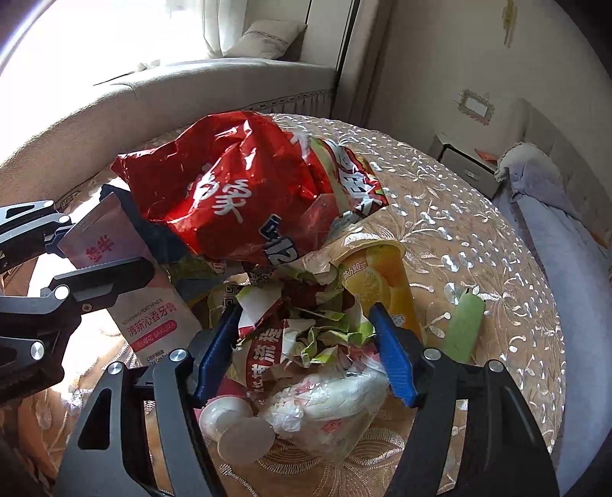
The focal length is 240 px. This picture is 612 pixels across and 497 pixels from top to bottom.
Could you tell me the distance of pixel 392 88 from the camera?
129.1 centimetres

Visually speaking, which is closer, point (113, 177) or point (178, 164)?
point (178, 164)

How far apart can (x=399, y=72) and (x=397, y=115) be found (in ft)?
1.110

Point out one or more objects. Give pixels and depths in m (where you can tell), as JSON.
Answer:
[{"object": "orange carton", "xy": [379, 275], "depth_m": 0.132}, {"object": "green stick", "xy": [463, 329], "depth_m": 0.142}, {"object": "big red snack bag", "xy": [245, 184], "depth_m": 0.075}, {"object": "pink toothpaste tube", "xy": [155, 317], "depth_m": 0.105}, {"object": "clear plastic bag", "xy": [329, 398]}]

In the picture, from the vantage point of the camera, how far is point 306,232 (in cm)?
8.7

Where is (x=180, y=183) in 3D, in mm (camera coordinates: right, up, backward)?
(-54, 30, -89)

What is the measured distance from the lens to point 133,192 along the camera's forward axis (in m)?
0.083

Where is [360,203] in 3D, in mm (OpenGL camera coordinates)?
(22, 19, -93)

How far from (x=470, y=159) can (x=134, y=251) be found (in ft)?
5.228

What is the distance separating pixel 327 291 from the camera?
0.106 meters

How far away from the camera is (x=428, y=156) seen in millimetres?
466

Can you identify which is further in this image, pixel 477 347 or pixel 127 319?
pixel 477 347

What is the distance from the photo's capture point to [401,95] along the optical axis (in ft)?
4.265

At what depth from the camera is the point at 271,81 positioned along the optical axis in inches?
22.97

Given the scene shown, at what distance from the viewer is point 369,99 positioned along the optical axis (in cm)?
136.9

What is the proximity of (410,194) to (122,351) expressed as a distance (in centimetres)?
37.1

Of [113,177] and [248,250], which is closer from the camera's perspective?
[248,250]

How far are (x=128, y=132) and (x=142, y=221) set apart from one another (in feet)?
1.062
